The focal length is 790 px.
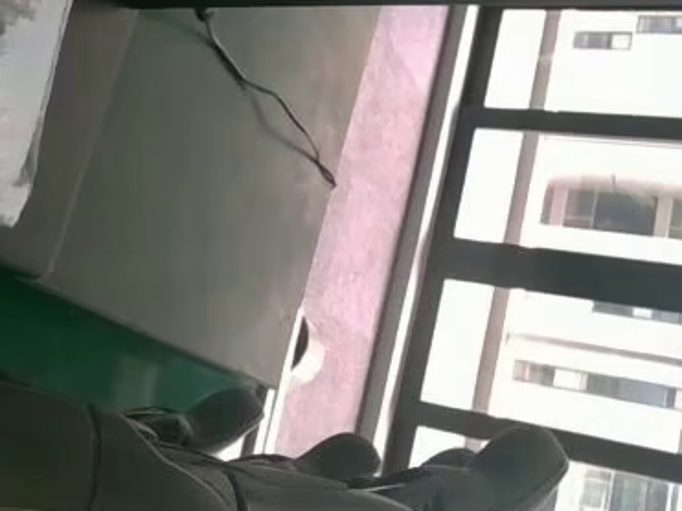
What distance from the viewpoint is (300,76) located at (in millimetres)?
597

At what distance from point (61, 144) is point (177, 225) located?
0.13 meters

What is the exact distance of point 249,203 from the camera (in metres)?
0.56

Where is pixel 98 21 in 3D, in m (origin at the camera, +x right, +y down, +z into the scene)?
(-0.114, -0.111, 0.374)

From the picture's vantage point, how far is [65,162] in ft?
1.21

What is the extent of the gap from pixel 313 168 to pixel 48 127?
0.967 ft

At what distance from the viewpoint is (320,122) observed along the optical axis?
2.074 ft

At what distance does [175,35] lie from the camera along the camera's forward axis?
18.17 inches

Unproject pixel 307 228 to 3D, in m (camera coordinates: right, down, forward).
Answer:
(-0.026, -0.021, 0.635)

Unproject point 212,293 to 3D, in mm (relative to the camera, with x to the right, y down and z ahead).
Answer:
(-87, 25, 537)

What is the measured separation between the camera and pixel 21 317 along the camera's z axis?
40.5 cm

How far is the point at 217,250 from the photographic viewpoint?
533 mm

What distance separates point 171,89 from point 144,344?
0.513 ft

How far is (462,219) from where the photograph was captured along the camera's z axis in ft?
7.11

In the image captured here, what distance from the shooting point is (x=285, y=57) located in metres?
0.58
